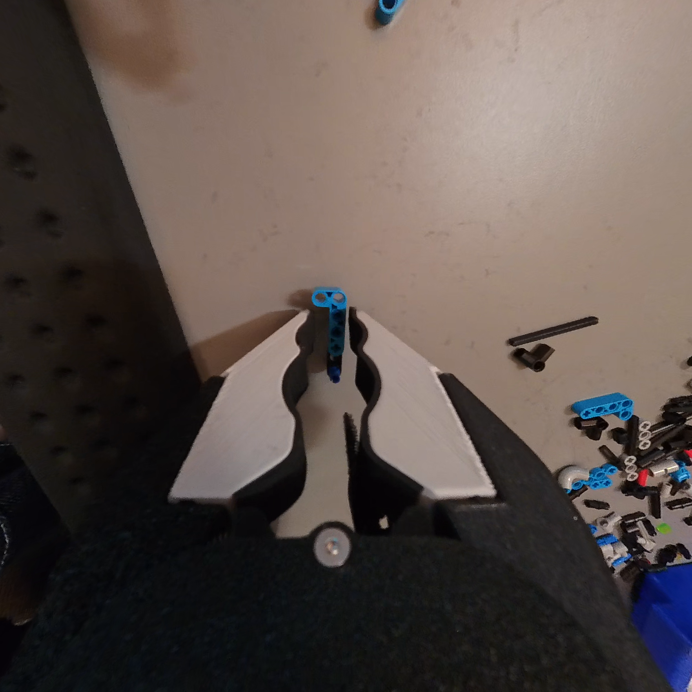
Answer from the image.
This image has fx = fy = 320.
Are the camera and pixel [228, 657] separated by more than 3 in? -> no
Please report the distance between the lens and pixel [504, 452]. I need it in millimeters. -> 72 mm
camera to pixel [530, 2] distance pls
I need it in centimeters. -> 12.7 cm
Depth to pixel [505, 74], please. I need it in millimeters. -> 135 mm
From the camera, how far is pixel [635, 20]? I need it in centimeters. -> 13.2 cm
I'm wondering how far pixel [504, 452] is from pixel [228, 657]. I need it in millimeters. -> 62 mm
